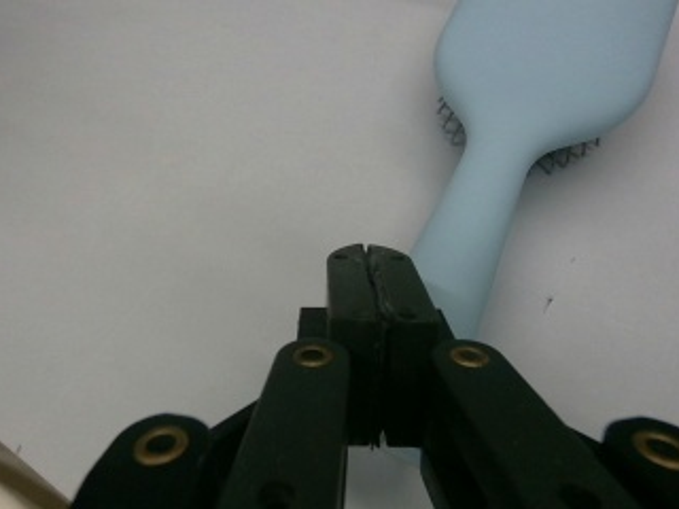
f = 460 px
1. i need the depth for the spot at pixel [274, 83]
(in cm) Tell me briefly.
Roughly 21.1 centimeters from the viewpoint.
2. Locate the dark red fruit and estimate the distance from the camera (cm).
I don't see a dark red fruit.
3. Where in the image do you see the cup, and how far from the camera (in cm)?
I'd need a view that shows the cup, and this one doesn't.
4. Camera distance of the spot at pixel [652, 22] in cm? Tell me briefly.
About 15.8 centimeters from the camera.
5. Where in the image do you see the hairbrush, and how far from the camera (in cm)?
[535, 115], 14.4 centimeters
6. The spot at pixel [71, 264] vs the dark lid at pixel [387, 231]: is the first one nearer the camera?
This image doesn't seem to have a dark lid in it.
